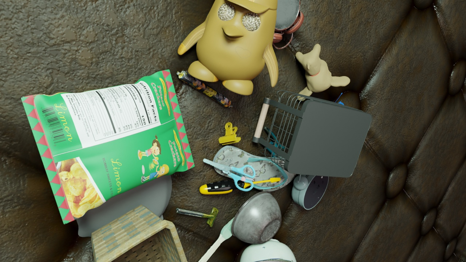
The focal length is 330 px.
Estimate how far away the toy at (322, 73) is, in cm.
81.2
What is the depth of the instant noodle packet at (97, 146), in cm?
56.7
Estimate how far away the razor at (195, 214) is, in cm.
76.8
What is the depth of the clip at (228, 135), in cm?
75.3
